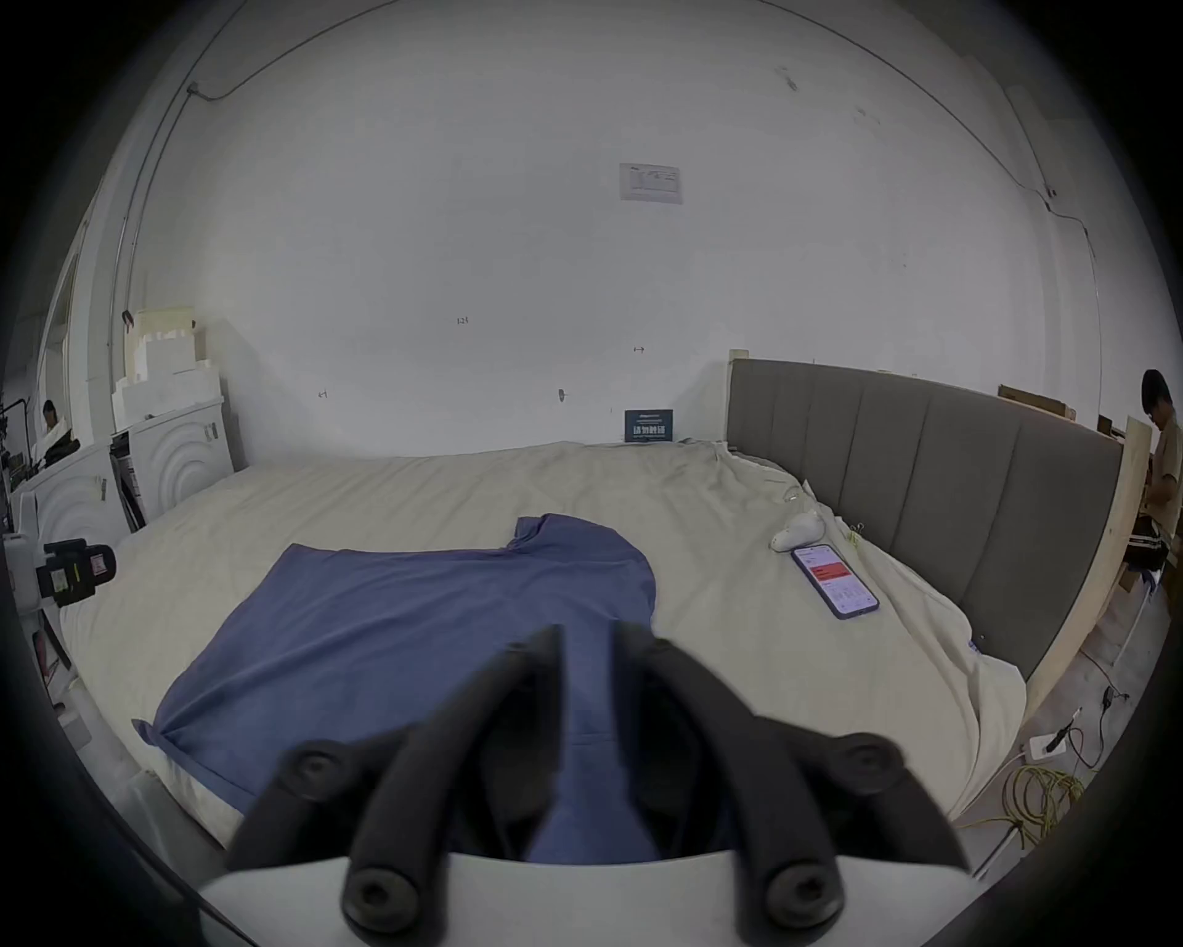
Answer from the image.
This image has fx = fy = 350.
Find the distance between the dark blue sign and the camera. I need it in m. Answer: About 1.238 meters
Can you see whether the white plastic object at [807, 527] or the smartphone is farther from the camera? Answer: The white plastic object
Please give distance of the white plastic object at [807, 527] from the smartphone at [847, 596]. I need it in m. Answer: About 0.155 meters
